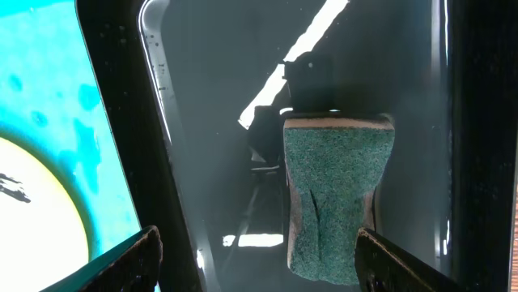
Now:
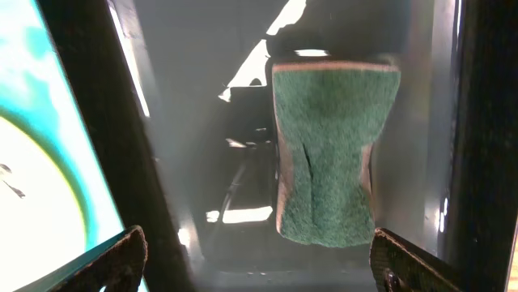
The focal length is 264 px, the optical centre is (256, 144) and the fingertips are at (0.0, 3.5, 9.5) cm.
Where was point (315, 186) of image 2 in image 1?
[321, 228]
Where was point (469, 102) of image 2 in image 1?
[461, 154]
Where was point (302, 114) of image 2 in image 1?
[309, 165]
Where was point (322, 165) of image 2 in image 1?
[327, 210]
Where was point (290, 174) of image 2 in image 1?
[299, 216]
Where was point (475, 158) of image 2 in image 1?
[470, 206]
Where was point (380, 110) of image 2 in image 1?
[377, 163]
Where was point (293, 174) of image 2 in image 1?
[301, 216]
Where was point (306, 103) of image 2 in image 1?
[312, 156]
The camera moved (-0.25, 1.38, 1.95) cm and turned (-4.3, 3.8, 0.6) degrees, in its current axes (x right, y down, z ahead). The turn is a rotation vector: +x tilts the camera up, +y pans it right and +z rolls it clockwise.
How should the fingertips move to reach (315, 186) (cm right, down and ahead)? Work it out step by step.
Same point in image 1: (321, 228)
Lens distortion: small
Corrected for the turn = (321, 228) rotated by (4.3, -3.8, -0.6) degrees = (302, 205)
Shift in y = 205 - 186 = 19 px
Pixels from centre = 205 - 144 = 61 px
Depth = (focal length * move down - pixels from centre * move ahead) / shift = (264 * 1.38 - 61 * 1.95) / 19 = (364.32 - 118.95) / 19 = 245.37 / 19 = 12.9 cm
Right of the camera = (x - centre x) * depth / focal length = (315 - 256) * 12.9 / 264 = 2.9 cm
Down from the camera = (y - centre y) * depth / focal length = (186 - 144) * 12.9 / 264 = 2.1 cm
Offset = (right, down, depth) - fingertips = (2.9, 2.1, 12.9) - (0.0, 3.5, 9.5) = (2.9, -1.4, 3.4) cm
Between the fingers? no
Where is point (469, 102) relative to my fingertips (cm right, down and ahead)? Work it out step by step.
Same point in image 1: (461, 154)
Lens distortion: small
Corrected for the turn = (461, 154) rotated by (4.3, -3.8, -0.6) degrees = (434, 132)
Shift in x = 434 - 469 = -35 px
Pixels from centre = 434 - 256 = 178 px
Depth = (focal length * move right - pixels from centre * move ahead) / shift = (264 * (-0.25) - 178 * 1.95) / (-35) = (-66 - 347.1) / (-35) = -413.1 / (-35) = 11.8 cm
Right of the camera = (x - centre x) * depth / focal length = (469 - 256) * 11.8 / 264 = 9.5 cm
Down from the camera = (y - centre y) * depth / focal length = (102 - 144) * 11.8 / 264 = -1.9 cm
Offset = (right, down, depth) - fingertips = (9.5, -1.9, 11.8) - (0.0, 3.5, 9.5) = (9.5, -5.4, 2.3) cm
Between the fingers? no
